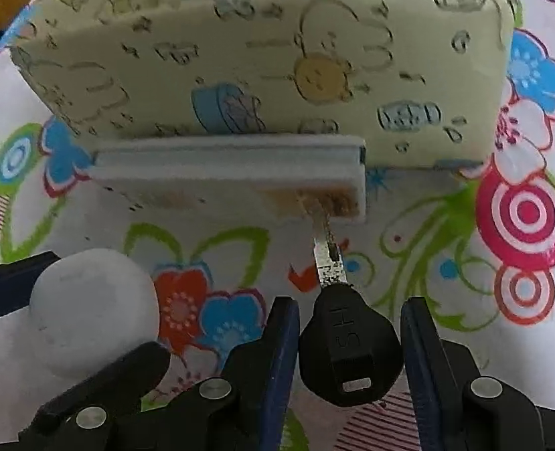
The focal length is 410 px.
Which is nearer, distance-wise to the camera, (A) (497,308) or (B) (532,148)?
(A) (497,308)

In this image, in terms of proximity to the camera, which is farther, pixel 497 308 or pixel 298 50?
pixel 497 308

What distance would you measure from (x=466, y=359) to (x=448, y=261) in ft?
0.290

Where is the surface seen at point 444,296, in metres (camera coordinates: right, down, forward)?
(0.069, 0.031, 0.161)

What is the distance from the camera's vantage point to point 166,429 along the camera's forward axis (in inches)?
2.75

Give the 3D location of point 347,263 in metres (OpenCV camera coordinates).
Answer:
(0.030, 0.017, 0.176)

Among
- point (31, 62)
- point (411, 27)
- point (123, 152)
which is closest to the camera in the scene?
point (411, 27)

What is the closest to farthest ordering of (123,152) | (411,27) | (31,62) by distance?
1. (411,27)
2. (31,62)
3. (123,152)

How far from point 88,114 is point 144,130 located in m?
0.028

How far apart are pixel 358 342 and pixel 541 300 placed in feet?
0.317

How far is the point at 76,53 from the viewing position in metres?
0.133

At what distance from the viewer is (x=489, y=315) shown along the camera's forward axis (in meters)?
0.154

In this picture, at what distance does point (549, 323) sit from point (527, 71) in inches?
5.85

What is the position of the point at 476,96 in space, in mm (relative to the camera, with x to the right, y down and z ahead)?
(68, -45, 126)

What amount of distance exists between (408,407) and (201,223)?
0.407 feet

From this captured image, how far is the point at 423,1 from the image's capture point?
3.89 inches

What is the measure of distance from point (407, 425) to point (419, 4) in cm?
15.0

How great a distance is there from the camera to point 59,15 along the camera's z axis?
0.155 metres

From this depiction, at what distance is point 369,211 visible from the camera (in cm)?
18.4

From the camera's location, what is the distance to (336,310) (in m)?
0.122

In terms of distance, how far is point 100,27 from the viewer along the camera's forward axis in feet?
0.401

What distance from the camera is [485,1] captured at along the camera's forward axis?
3.72 inches

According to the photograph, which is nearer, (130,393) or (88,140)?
(130,393)
